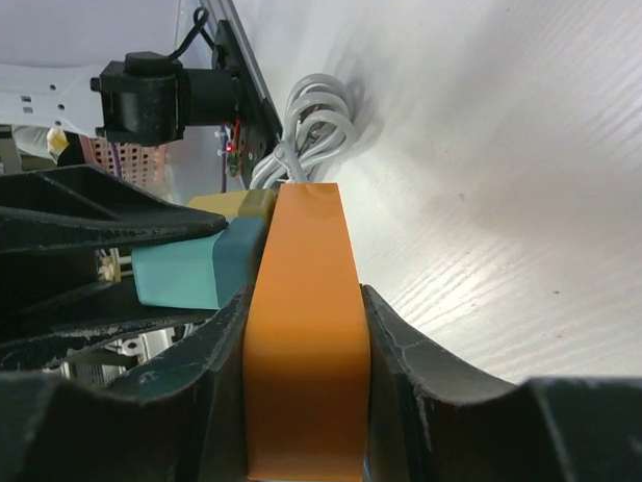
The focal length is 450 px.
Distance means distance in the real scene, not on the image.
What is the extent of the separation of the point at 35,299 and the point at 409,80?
8.93 inches

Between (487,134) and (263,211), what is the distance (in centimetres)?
11.9

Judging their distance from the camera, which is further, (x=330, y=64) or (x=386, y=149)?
(x=330, y=64)

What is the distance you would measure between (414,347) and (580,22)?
0.531 ft

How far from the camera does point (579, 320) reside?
7.74 inches

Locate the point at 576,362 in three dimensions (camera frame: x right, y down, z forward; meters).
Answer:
(0.113, 0.054, 0.200)

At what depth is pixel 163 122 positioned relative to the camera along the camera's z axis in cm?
44.7

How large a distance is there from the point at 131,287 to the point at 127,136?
0.997 feet

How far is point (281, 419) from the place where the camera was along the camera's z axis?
4.17 inches

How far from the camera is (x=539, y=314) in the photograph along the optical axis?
21.3cm

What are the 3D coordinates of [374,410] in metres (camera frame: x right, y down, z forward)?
(0.012, 0.039, 0.104)

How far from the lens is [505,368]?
236mm

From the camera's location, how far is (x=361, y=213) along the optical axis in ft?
1.102

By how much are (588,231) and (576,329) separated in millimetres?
44

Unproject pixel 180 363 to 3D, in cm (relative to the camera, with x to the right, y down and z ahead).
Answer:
(-2.6, 2.3, 8.2)

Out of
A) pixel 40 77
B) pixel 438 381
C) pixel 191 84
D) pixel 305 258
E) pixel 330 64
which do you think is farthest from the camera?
pixel 191 84

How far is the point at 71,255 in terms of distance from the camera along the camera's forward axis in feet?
0.646

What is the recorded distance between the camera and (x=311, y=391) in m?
0.104

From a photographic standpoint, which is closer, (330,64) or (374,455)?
(374,455)

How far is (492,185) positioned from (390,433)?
173mm

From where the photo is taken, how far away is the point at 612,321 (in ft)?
0.602

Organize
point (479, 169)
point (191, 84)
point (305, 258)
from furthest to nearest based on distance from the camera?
point (191, 84), point (479, 169), point (305, 258)

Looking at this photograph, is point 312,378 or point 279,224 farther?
point 279,224
